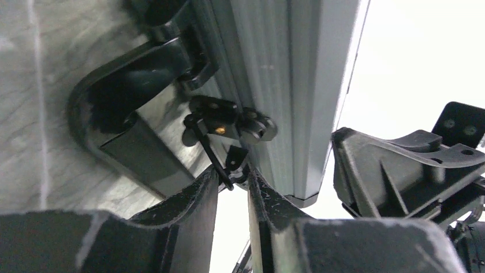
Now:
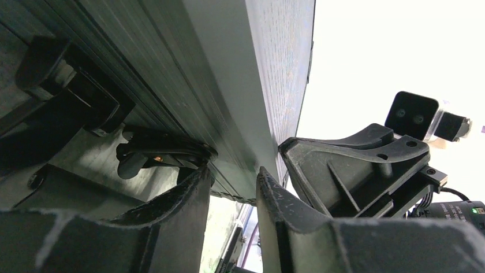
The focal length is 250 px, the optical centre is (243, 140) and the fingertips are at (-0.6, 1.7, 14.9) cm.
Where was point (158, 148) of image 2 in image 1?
[223, 120]
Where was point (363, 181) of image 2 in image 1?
[413, 184]
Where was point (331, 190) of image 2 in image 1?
[380, 188]
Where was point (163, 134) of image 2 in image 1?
[232, 105]
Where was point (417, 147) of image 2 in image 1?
[474, 155]
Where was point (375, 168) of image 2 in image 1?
[425, 172]
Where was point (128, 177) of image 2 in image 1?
[189, 143]
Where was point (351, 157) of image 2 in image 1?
[405, 156]
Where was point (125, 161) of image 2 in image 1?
[190, 127]
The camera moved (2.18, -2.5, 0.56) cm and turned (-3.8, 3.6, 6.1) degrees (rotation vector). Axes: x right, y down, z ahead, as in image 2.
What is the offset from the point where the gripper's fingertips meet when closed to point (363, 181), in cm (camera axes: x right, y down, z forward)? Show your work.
Match in image 1: (413, 184)
Lens distortion: small
Corrected for the turn = (413, 184) rotated by (3.8, -3.6, -6.1) degrees = (393, 149)
Shift in y = 149 − 181 = -32 px
Pixels from centre = 149 − 140 = 9 px
Depth = (focal length × move down − pixels from centre × move ahead) ÷ shift = (250 × (-2.5) − 9 × 0.56) ÷ (-32) = (-625 − 5.04) ÷ (-32) = -630.04 ÷ (-32) = 19.7 cm
Right of the camera ≈ 9.6 cm
Down from the camera ≈ 3.3 cm
Offset = (right, down, depth) − fingertips = (9.6, 3.3, 19.7) − (-0.6, 1.7, 14.9) = (10.2, 1.6, 4.8) cm
Between the fingers? no
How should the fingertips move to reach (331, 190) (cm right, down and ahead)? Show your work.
Match in image 1: (380, 188)
Lens distortion: small
Corrected for the turn = (380, 188) rotated by (3.8, -3.6, -6.1) degrees = (362, 156)
Shift in y = 156 − 190 = -34 px
Pixels from centre = 156 − 140 = 16 px
Depth = (focal length × move down − pixels from centre × move ahead) ÷ shift = (250 × (-2.5) − 16 × 0.56) ÷ (-34) = (-625 − 8.96) ÷ (-34) = -633.96 ÷ (-34) = 18.6 cm
Right of the camera = (x − centre x) × depth ÷ focal length = (331 − 243) × 18.6 ÷ 250 = 6.5 cm
Down from the camera = (y − centre y) × depth ÷ focal length = (190 − 140) × 18.6 ÷ 250 = 3.7 cm
Offset = (right, down, depth) − fingertips = (6.5, 3.7, 18.6) − (-0.6, 1.7, 14.9) = (7.1, 2.0, 3.7) cm
Between the fingers? no
